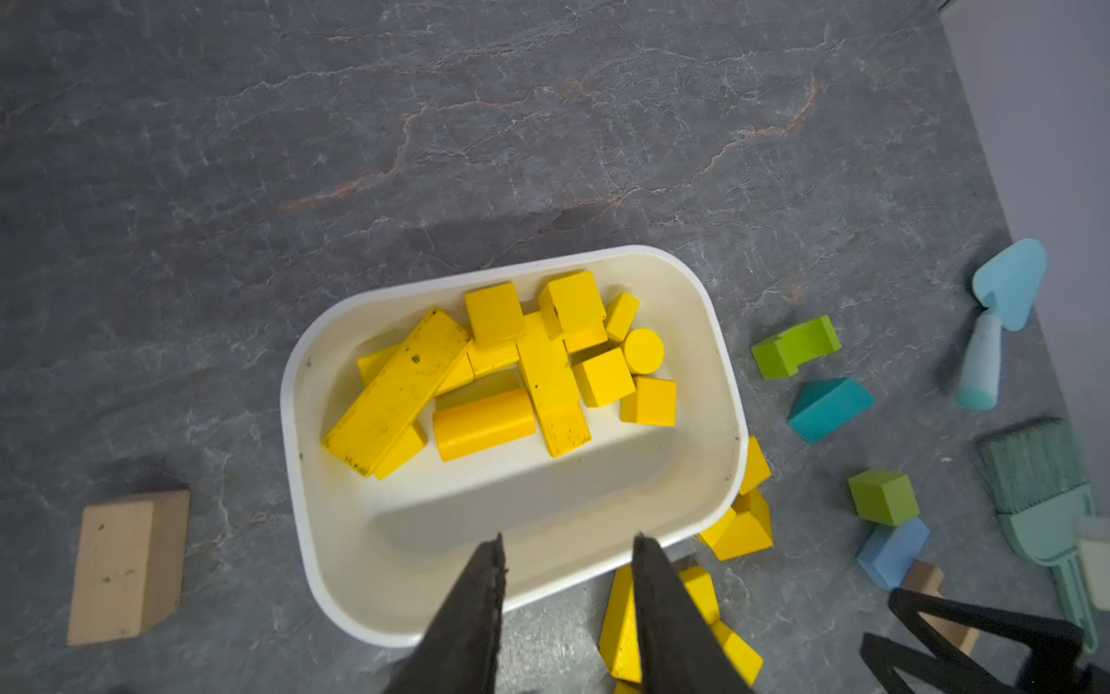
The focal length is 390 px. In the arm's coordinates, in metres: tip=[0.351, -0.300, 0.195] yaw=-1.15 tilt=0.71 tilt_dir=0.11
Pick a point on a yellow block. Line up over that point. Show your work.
Yellow block: at (472, 427)
Going straight down, the gripper lands at: (493, 476)
Offset right in the picture ≈ -0.016 m
Offset up in the picture ≈ 0.030 m
Picture right, in the arm's axes = (cos(yaw), sin(yaw)) = (cos(-1.15), sin(-1.15)) = (0.408, -0.913)
Picture up, in the arm's axes = (-sin(yaw), cos(yaw)) = (0.913, 0.408)
Move = offset right × picture right + offset up × picture up = -0.016 × (0.408, -0.913) + 0.030 × (0.913, 0.408) = (0.021, 0.027) m
Goal = tip + move = (0.351, -0.300) + (0.021, 0.027) = (0.372, -0.273) m
Length of the move = √(0.021² + 0.027²) = 0.034 m
Lined up before moving (within 0.02 m)? 0.034 ≥ 0.02, so no
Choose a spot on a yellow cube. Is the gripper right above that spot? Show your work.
Yellow cube: at (649, 406)
Going straight down, the gripper lands at: (493, 476)
Offset right in the picture ≈ 0.100 m
Offset up in the picture ≈ 0.043 m
Picture right, in the arm's axes = (cos(yaw), sin(yaw)) = (cos(-1.15), sin(-1.15)) = (0.408, -0.913)
Picture up, in the arm's axes = (-sin(yaw), cos(yaw)) = (0.913, 0.408)
Move = offset right × picture right + offset up × picture up = 0.100 × (0.408, -0.913) + 0.043 × (0.913, 0.408) = (0.080, -0.074) m
Goal = tip + move = (0.351, -0.300) + (0.080, -0.074) = (0.431, -0.374) m
Length of the move = √(0.080² + (-0.074)²) = 0.109 m
Lined up (within 0.02 m)? 0.109 ≥ 0.02, so no
